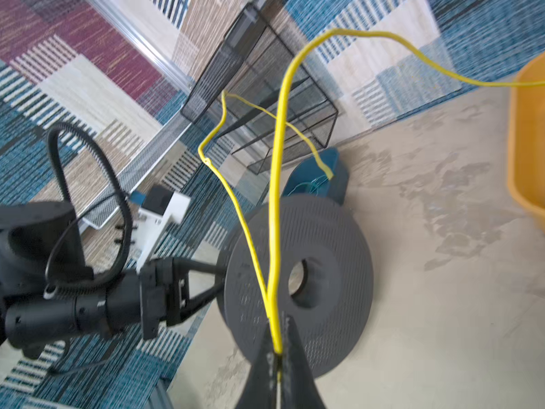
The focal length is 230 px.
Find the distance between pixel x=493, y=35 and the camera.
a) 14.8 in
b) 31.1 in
a) 14.8 in
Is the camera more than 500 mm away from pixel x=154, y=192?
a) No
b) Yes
a) No
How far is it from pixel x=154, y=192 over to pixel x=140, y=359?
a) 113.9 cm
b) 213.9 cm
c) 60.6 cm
c) 60.6 cm
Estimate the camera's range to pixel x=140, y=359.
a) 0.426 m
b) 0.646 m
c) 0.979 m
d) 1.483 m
b) 0.646 m
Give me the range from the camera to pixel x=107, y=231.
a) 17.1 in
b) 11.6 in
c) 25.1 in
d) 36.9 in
c) 25.1 in
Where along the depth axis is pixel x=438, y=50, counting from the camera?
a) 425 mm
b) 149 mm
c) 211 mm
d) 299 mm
a) 425 mm
